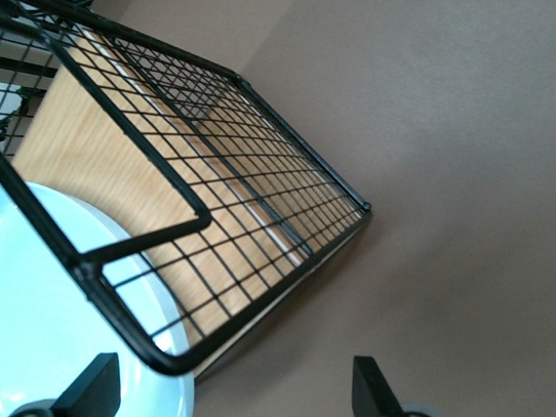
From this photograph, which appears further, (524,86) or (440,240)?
(440,240)

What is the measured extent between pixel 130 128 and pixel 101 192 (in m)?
0.071

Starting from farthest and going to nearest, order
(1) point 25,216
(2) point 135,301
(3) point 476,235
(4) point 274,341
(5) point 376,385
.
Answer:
(4) point 274,341 → (3) point 476,235 → (2) point 135,301 → (5) point 376,385 → (1) point 25,216

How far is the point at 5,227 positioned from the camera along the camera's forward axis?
20.8cm

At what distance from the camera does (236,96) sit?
0.314m

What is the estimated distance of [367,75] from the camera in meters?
0.294

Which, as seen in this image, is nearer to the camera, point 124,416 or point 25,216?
point 25,216

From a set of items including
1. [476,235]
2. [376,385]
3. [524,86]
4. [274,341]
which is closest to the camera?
[376,385]

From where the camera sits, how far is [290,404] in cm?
35.4

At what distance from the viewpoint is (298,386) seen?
349 millimetres

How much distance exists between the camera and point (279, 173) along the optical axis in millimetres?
217

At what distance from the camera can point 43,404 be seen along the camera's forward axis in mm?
216

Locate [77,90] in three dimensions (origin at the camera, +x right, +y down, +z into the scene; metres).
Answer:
(-0.096, -0.056, 0.188)

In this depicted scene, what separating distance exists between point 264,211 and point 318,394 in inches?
9.47

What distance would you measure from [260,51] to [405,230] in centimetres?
18.1

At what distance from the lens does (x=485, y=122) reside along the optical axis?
269 mm

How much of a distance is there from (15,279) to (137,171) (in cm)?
10.5

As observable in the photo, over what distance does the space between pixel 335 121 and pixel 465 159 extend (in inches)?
3.76

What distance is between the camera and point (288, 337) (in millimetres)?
346

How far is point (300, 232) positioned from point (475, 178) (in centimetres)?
16.0

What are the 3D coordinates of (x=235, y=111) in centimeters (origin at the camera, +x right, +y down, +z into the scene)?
(-3.2, -7.2, 29.6)

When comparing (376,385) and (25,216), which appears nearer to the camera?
(25,216)

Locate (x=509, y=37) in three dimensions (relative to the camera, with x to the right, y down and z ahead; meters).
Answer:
(0.147, -0.109, 0.259)
